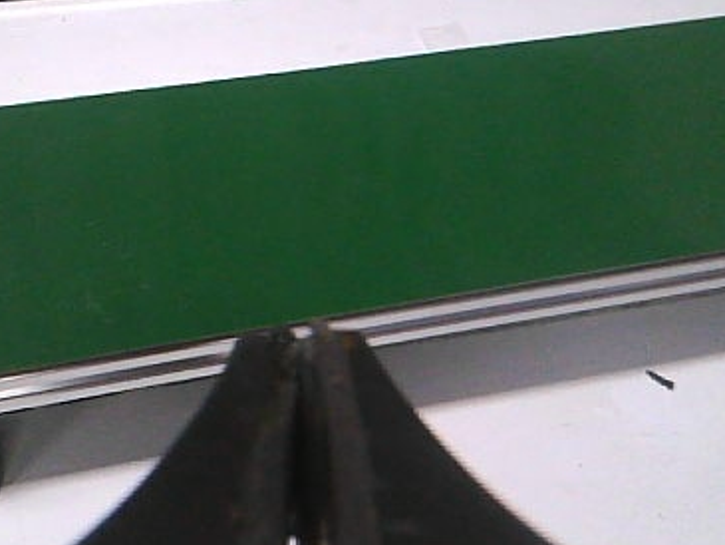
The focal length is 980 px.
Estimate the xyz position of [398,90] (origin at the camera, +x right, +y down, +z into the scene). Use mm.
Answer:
(17, -87, 463)

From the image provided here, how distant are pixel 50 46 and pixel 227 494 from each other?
1.804 ft

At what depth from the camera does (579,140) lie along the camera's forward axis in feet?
1.464

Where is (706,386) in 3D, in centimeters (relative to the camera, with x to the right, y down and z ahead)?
(15.0, 4.9, 45.1)

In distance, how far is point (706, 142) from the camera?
453 mm

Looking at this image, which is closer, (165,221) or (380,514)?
(380,514)

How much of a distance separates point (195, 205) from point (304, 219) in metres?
0.046

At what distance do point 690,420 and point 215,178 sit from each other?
227 mm

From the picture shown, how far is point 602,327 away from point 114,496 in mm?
231

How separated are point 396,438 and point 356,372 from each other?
0.014 m

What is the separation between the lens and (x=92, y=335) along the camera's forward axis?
13.99 inches

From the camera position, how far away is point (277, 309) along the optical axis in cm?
36.9

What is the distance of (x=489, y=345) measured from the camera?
45.7cm

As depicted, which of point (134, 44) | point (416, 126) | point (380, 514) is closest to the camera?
point (380, 514)

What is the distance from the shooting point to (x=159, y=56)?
1.897 ft

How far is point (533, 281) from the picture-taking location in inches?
15.28

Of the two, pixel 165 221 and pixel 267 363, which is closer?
pixel 267 363

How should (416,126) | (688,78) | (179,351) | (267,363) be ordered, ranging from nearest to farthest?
(267,363)
(179,351)
(416,126)
(688,78)

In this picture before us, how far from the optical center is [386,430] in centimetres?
8.9

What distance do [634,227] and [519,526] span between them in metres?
0.355

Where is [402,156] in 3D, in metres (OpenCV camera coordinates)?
(0.018, -0.051, 0.431)

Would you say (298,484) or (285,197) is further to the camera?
(285,197)

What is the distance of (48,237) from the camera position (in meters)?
0.385
